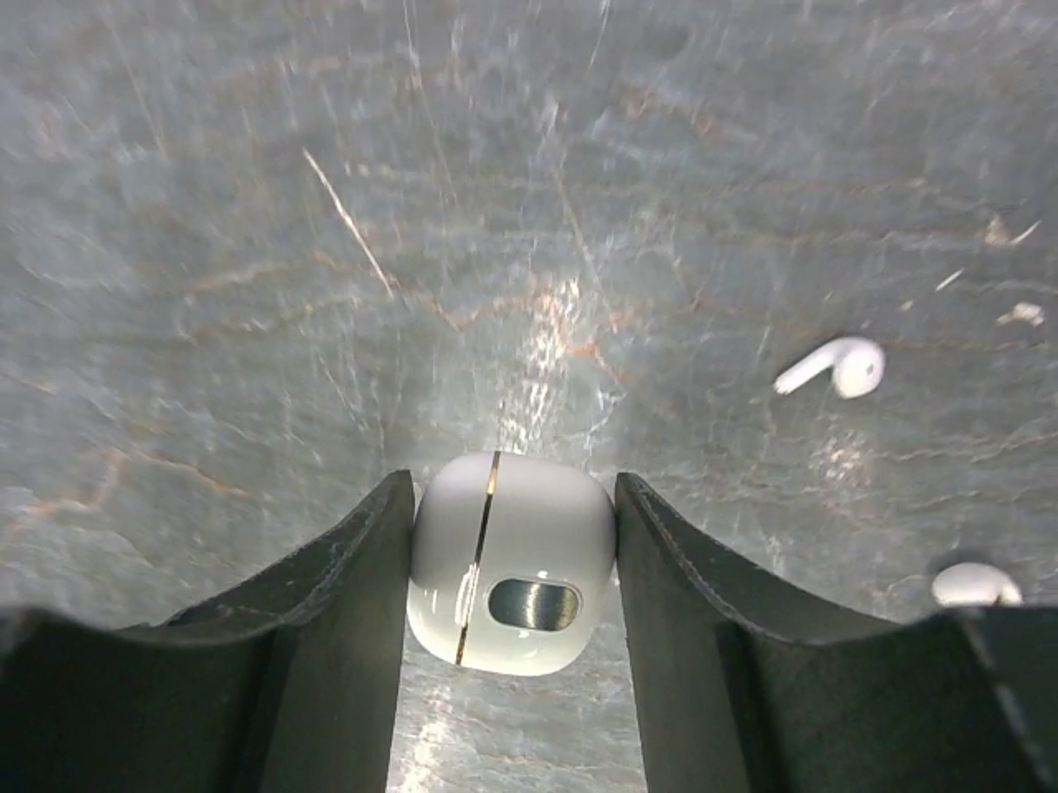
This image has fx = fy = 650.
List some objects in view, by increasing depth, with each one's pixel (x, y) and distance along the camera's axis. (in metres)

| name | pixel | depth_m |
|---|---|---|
| white wireless earbud | [967, 584] | 0.194 |
| white wireless earbud | [857, 362] | 0.194 |

